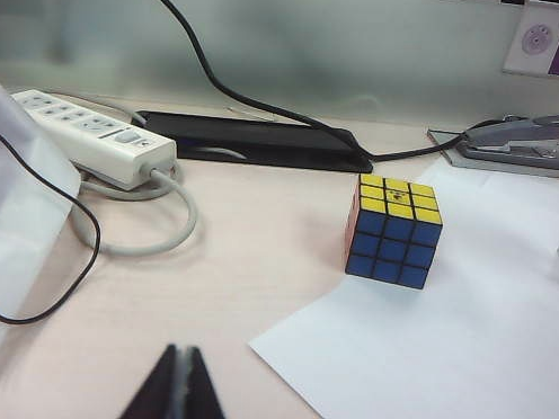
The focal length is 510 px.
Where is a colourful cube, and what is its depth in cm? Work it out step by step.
Pixel: (393, 229)
Edge pixels: (383, 281), (404, 181)
Size in the image = sqrt((404 - 383)**2 + (281 - 181)**2) = 102 px
Real size ~ 7.7 cm
Distance from the camera = focal length * real size / size in the image = 510 * 7.7 / 102 = 38.5 cm
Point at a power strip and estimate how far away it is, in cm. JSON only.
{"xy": [92, 136], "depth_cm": 44.3}
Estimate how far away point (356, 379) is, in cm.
29.6
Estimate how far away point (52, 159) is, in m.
0.387
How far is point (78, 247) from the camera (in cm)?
37.5
